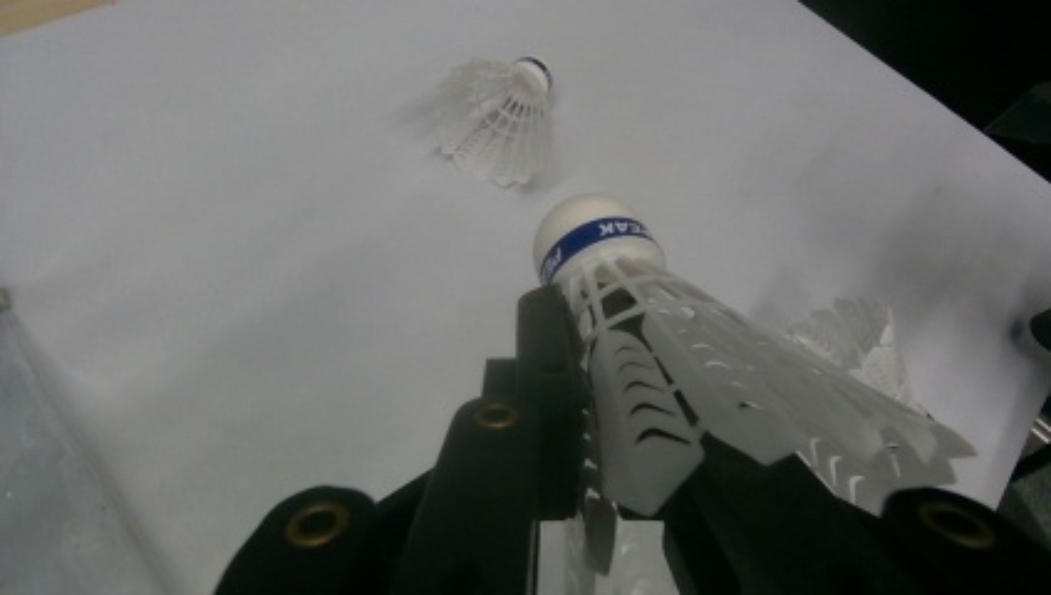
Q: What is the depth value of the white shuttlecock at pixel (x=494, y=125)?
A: 0.298 m
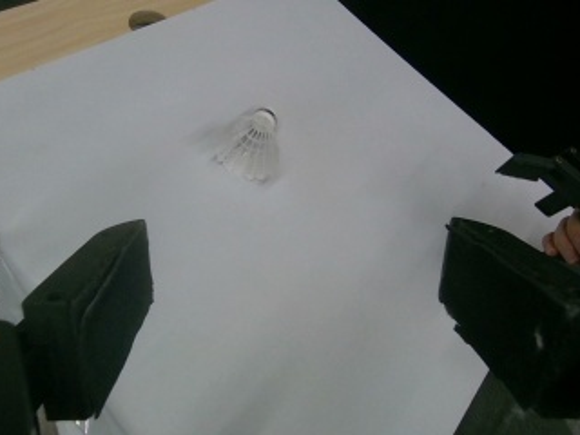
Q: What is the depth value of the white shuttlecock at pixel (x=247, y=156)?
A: 0.395 m
